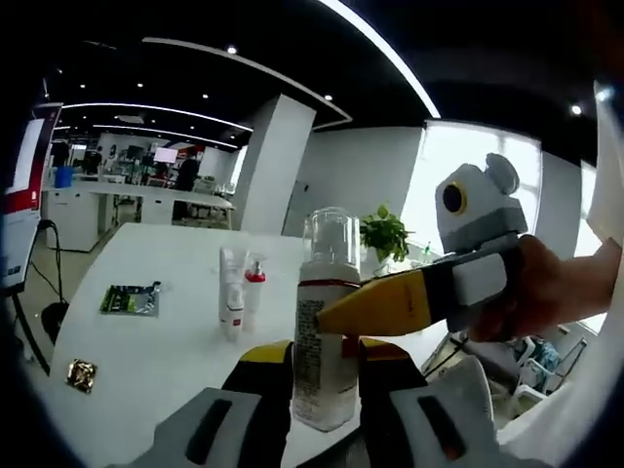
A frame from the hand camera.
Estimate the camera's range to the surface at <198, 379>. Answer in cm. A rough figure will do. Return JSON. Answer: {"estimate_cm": 23}
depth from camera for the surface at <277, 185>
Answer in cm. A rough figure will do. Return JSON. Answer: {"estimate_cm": 291}
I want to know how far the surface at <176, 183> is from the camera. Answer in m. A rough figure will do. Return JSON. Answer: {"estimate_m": 3.29}
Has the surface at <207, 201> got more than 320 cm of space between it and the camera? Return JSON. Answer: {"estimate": false}
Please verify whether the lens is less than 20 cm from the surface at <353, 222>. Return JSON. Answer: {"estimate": true}
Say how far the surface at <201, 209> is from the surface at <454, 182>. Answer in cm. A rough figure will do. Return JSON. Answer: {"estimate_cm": 434}
